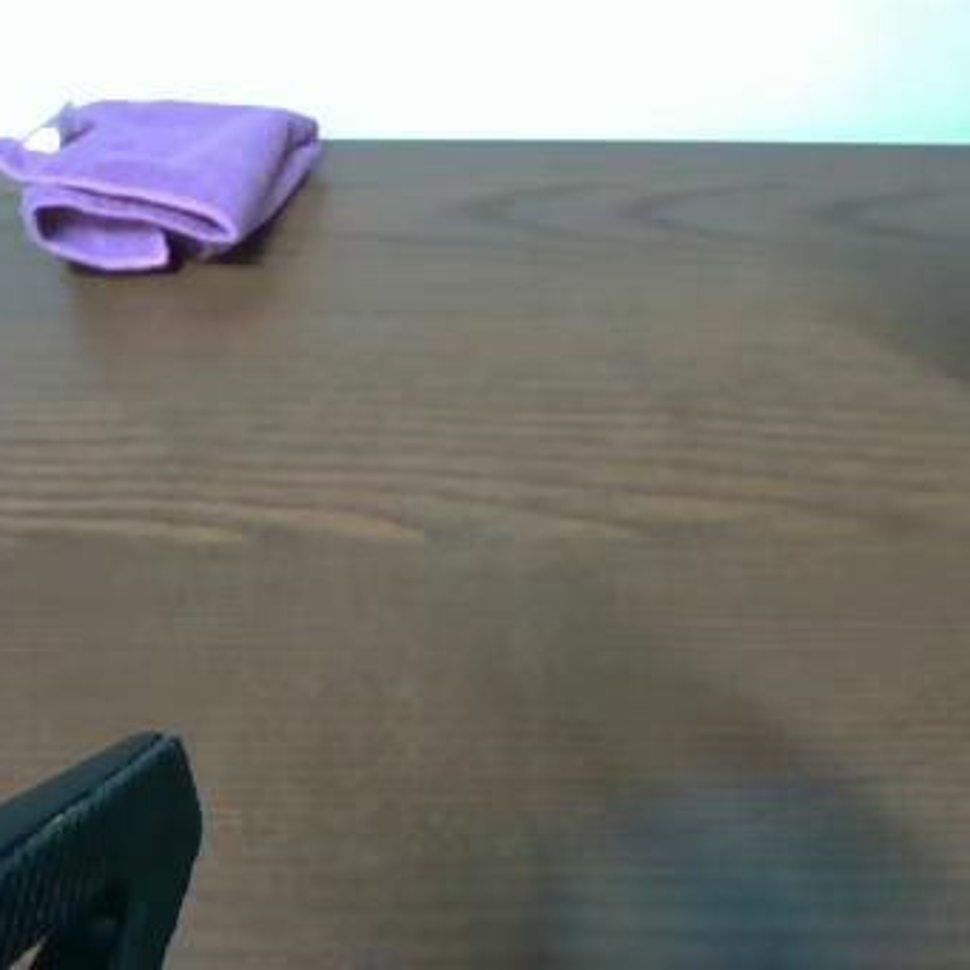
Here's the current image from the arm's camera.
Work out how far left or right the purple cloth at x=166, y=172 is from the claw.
8.5in to the left
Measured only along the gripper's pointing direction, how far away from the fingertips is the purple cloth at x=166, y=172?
around 15.2in
